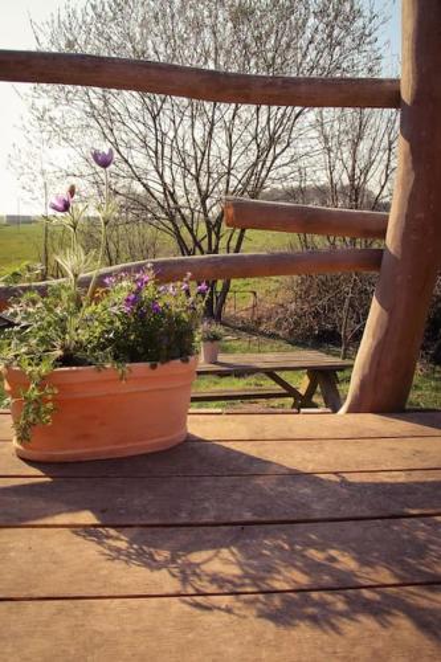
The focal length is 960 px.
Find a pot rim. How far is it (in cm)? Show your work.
Pixel: (109, 367)
Opposite edges: (4, 371), (196, 360)
Size in pixels = sqrt((196 - 4)^2 + (371 - 360)^2) = 192 px
Real size: about 43.1 cm
Depth = focal length * real size / size in pixels = 960 * 43.1 / 192 = 215.5 cm
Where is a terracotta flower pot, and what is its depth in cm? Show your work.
Pixel: (109, 412)
Opposite edges: (15, 420), (188, 397)
Size in pixels = sqrt((188 - 15)^2 + (420 - 397)^2) = 175 px
Real size: about 38.0 cm
Depth = focal length * real size / size in pixels = 960 * 38.0 / 175 = 208.5 cm
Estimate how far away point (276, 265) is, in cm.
245.9
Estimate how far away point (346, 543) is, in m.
1.747
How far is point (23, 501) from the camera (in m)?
1.880
